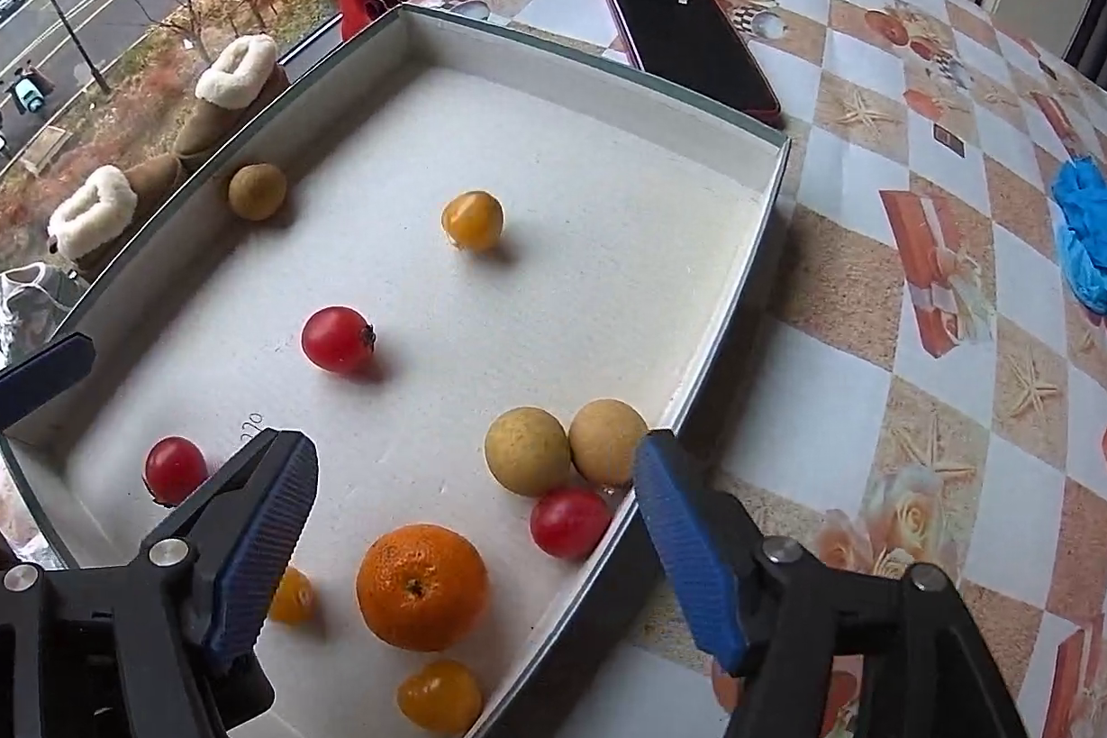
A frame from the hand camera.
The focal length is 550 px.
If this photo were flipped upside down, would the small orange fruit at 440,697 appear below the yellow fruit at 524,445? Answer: no
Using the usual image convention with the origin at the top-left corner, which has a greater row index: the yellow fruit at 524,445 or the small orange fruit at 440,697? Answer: the small orange fruit
